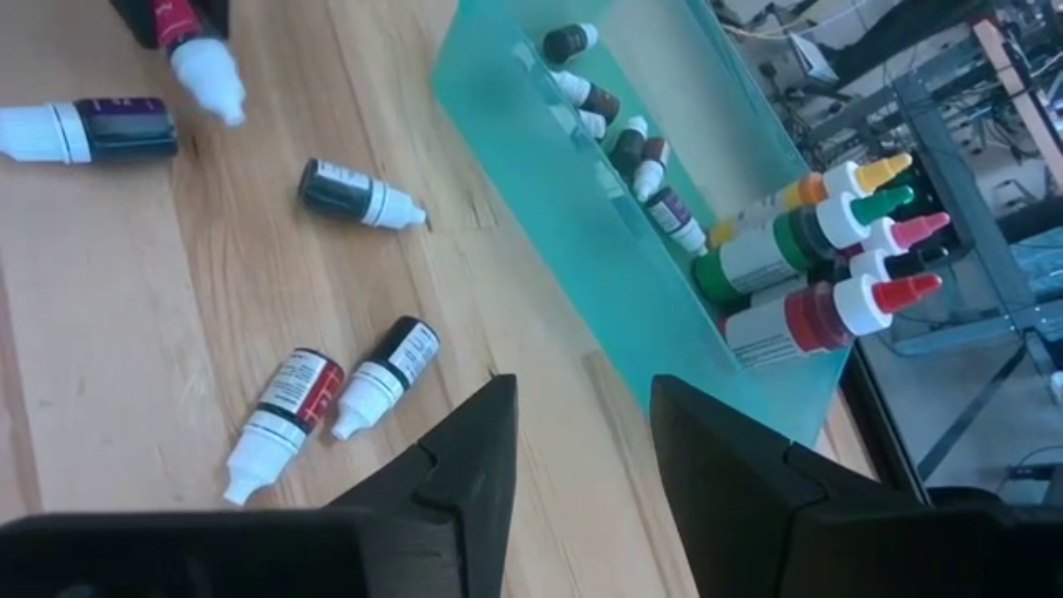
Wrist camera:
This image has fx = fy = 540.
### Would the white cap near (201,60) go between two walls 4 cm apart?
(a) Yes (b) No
a

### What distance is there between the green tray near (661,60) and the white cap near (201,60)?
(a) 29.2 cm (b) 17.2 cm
a

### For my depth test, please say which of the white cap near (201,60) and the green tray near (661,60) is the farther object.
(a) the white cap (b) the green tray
b

